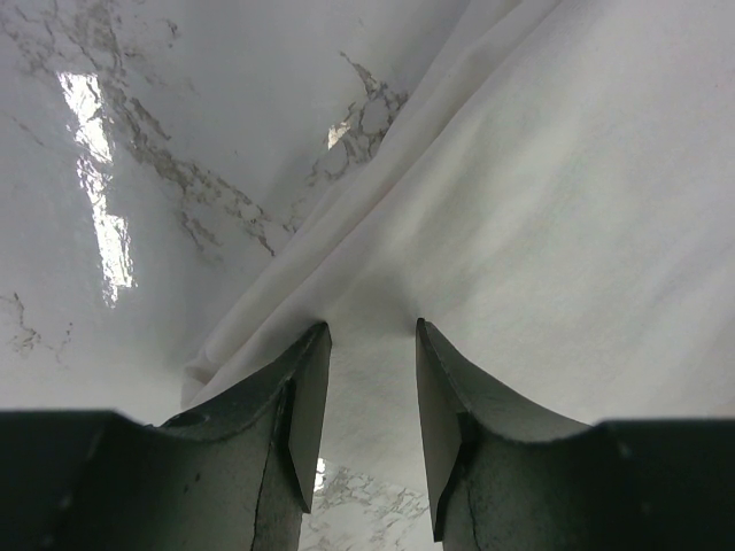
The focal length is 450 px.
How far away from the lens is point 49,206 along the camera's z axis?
11.1 cm

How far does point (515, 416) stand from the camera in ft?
0.248

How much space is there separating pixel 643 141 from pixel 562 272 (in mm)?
50

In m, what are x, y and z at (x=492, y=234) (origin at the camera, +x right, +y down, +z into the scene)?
(0.038, -0.014, 0.145)

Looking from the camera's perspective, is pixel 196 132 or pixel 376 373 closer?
pixel 196 132

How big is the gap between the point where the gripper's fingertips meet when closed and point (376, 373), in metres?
0.023

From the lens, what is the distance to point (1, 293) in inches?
4.60

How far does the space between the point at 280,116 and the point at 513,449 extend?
0.104 meters

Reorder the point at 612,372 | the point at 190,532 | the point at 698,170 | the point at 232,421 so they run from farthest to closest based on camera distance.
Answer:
the point at 612,372 → the point at 698,170 → the point at 232,421 → the point at 190,532

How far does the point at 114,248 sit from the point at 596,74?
143mm

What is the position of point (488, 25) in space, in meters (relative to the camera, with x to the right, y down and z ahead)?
(0.031, -0.067, 0.119)

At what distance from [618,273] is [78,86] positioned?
178 mm

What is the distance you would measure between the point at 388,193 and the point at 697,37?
10.4cm

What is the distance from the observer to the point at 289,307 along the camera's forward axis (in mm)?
138

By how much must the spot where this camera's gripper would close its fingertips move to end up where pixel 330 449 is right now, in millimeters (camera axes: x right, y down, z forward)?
(-17, 53, 37)

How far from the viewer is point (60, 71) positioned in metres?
0.099

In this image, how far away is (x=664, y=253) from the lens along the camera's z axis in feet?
0.555

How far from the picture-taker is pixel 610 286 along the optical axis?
0.170 meters

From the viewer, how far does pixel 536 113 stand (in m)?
0.127

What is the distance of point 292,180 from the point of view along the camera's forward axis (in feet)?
0.424

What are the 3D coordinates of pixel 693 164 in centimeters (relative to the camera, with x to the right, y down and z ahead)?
(11.0, -3.9, 15.3)

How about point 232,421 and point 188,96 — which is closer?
point 232,421

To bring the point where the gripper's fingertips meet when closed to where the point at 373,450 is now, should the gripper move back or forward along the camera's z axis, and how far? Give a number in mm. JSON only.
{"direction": "forward", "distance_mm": 45}

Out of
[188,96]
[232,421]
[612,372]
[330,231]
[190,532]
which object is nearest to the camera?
[190,532]

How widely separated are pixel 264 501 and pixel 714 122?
0.174 metres

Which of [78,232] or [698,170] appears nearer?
[78,232]

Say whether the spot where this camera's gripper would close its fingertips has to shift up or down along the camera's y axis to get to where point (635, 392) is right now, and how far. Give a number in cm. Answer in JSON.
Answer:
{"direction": "down", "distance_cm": 3.6}
